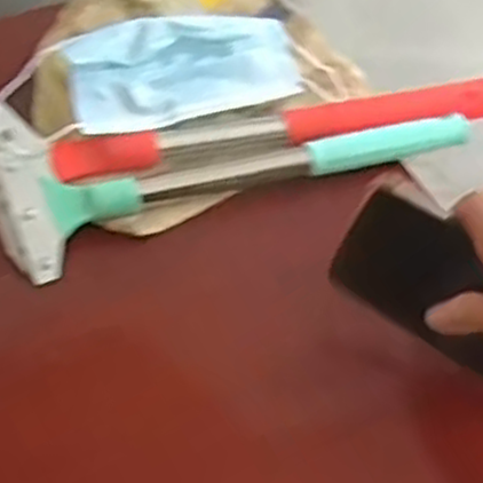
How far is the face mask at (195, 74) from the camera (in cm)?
64.2
